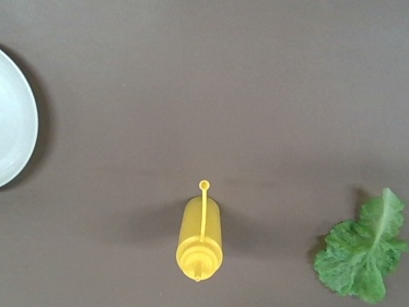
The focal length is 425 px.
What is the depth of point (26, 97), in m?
0.518
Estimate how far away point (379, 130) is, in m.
0.540
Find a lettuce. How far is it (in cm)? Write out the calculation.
Location: (361, 252)
Edge pixels: (334, 226), (400, 258)
Span in pixels = sqrt((400 - 334)^2 + (258 - 226)^2) = 73 px
True span ≈ 10.5 cm
Distance from the camera = focal length * true span / span in pixels = 425 * 10.5 / 73 = 61.1 cm
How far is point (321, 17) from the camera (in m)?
0.505
